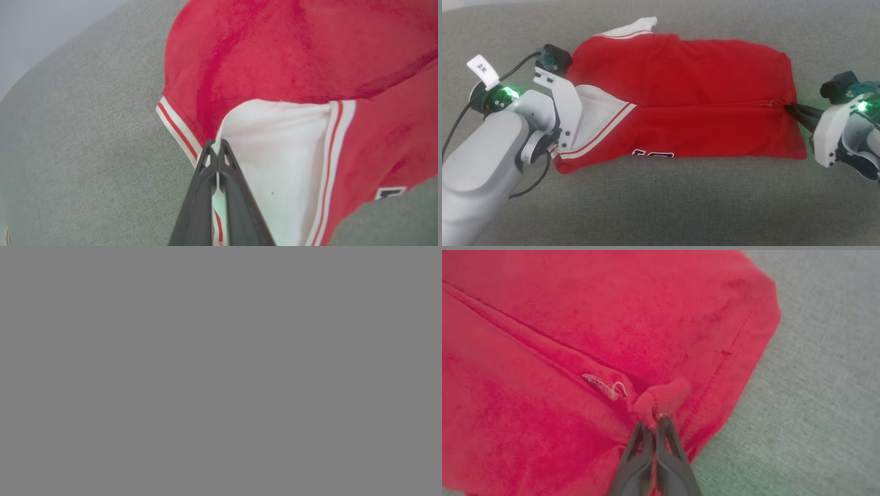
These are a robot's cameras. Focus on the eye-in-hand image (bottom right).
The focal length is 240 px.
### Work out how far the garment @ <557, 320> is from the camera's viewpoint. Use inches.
5.8 inches

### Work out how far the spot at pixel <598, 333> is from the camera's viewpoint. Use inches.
5.7 inches

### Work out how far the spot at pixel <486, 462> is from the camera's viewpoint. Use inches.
4.6 inches

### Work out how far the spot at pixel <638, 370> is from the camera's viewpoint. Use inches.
5.3 inches

